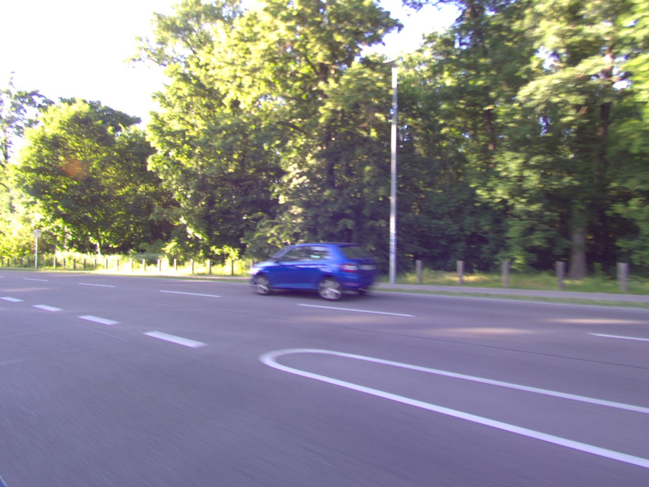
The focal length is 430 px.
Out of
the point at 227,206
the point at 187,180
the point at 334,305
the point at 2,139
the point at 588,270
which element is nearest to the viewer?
the point at 334,305

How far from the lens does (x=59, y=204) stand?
30.8m

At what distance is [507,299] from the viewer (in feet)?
33.9

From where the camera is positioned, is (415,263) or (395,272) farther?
(415,263)

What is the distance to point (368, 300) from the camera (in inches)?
426

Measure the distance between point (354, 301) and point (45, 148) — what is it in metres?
29.7

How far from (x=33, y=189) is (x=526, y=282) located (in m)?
31.9

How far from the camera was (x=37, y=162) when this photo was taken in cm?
3090

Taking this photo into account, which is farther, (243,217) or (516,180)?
(243,217)

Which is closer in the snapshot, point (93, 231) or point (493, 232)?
point (493, 232)

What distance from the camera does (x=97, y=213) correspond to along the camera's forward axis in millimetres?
32269

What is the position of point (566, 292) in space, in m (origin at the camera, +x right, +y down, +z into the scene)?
(6.86, 1.36, 12.39)

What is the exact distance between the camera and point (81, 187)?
1255 inches

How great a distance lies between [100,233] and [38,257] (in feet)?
43.7

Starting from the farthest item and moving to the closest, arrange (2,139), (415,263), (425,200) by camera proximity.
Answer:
1. (2,139)
2. (425,200)
3. (415,263)

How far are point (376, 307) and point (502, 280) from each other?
8.45 metres

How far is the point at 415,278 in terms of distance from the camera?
10.3 m

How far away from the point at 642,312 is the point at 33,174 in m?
35.8

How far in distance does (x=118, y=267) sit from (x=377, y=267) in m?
25.6

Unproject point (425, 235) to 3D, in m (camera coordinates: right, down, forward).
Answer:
(4.74, -0.34, 20.28)

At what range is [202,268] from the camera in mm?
27234

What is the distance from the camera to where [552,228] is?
17.5 m

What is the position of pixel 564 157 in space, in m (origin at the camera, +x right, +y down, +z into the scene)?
(9.66, -3.38, 17.59)
